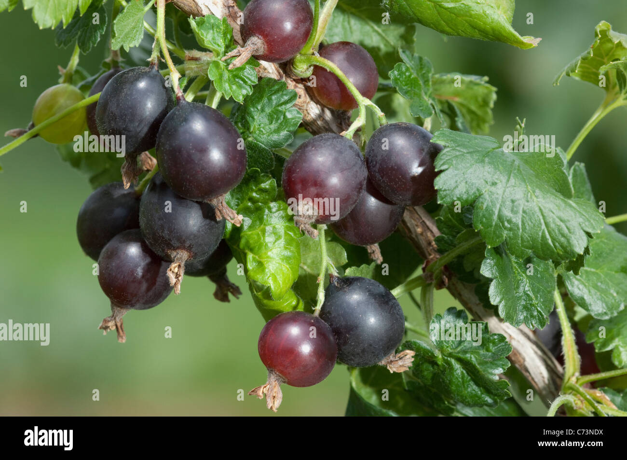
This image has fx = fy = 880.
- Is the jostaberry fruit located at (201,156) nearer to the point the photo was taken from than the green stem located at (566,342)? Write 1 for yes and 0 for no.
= 1
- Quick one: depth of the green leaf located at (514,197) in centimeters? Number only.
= 14.3
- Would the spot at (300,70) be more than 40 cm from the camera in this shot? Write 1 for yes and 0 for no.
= 0
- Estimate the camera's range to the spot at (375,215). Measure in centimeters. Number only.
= 14.9
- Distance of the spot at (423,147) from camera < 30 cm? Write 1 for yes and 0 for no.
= 1
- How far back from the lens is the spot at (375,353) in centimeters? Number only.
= 14.7
